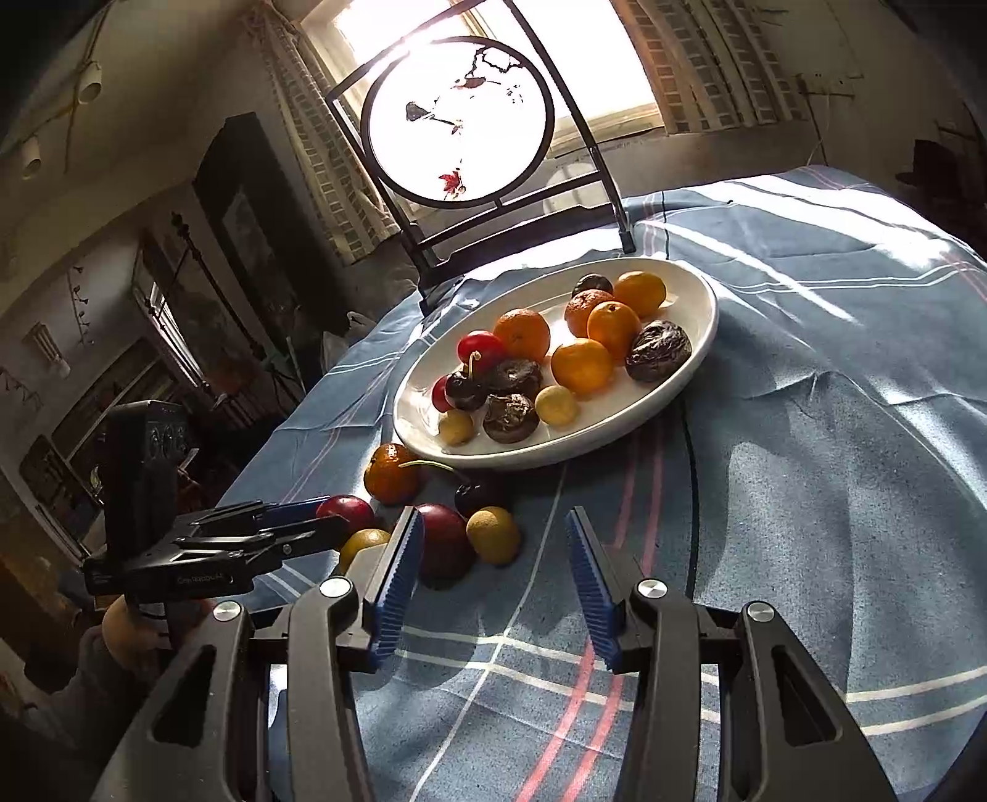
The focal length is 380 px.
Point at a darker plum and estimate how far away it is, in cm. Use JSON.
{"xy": [440, 540], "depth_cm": 18.2}
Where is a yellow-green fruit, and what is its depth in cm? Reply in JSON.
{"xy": [493, 534], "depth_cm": 17.4}
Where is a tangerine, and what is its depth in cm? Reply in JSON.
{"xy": [391, 472], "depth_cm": 24.3}
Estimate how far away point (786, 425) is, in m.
0.151
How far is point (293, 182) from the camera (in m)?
1.324
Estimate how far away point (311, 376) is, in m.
1.840
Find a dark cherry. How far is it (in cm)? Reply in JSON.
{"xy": [477, 494], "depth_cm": 19.3}
